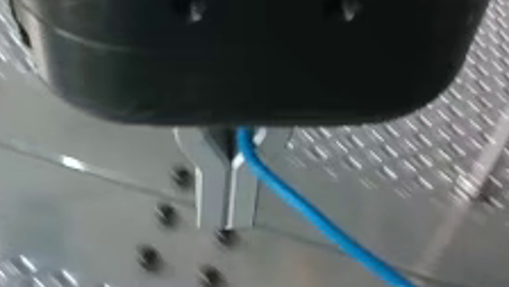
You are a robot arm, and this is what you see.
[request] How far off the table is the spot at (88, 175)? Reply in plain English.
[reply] It's 0.0 inches up.
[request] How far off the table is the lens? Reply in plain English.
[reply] The camera is at 10.0 inches.
